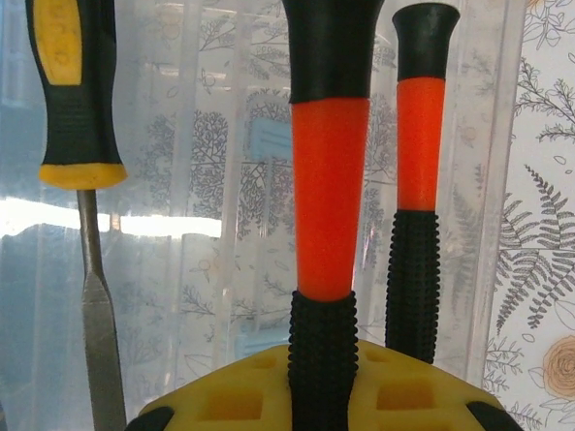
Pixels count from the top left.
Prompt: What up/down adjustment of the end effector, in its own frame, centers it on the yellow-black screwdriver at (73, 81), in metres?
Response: 0.064 up

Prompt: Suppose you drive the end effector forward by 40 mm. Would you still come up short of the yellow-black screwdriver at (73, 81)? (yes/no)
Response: no

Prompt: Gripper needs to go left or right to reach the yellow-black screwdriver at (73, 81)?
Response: left

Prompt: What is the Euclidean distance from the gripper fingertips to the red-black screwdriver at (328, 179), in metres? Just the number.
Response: 0.054

